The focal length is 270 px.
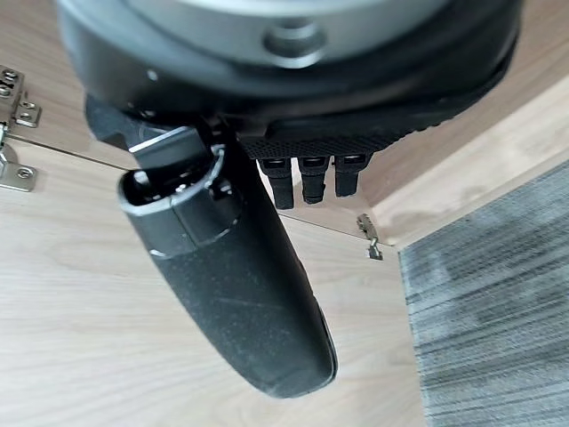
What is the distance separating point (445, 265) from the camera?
563mm

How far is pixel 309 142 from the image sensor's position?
0.238 feet

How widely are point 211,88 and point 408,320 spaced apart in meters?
0.610

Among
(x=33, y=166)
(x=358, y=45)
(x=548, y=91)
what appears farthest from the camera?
(x=548, y=91)

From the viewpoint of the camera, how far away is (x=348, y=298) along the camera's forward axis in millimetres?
435

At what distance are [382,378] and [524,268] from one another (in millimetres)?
320

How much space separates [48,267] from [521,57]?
2.391ft

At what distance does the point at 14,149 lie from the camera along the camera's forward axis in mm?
201

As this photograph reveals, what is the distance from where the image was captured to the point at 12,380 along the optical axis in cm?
16.9

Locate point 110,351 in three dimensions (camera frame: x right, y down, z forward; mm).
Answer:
(-134, 100, 209)

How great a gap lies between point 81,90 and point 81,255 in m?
0.164

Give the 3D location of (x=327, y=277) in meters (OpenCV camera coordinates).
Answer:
(0.067, 0.084, 0.416)

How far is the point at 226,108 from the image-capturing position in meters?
0.053

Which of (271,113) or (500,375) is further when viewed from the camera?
(500,375)

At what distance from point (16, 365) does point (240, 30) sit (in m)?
0.245

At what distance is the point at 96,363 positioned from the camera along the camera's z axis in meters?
0.201

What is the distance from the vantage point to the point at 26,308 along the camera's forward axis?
0.183m

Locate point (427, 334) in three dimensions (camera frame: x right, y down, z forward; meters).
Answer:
(0.299, 0.233, 0.565)

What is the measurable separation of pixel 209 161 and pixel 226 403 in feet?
0.914

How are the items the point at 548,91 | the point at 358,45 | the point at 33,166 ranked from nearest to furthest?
the point at 358,45 < the point at 33,166 < the point at 548,91

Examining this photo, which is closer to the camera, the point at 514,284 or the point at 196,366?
the point at 196,366

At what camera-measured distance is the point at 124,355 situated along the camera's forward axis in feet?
0.702

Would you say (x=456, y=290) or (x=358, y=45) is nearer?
(x=358, y=45)
